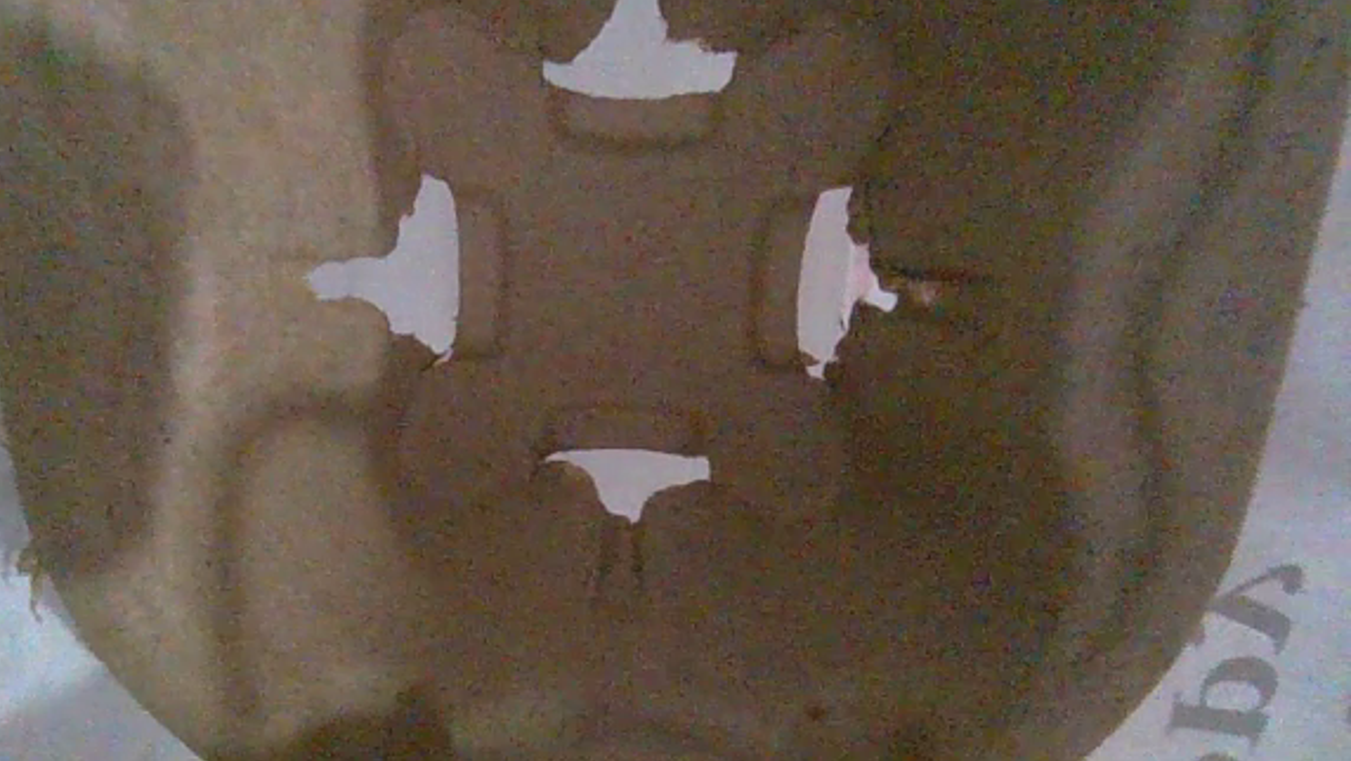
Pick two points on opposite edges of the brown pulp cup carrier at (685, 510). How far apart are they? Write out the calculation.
True size ≈ 10.4 cm
Endpoints: (24, 510), (1243, 510)
Size in the image = 1243 − 24 = 1219 px
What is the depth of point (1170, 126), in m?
0.069
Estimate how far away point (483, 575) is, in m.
0.106
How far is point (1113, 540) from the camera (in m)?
0.078
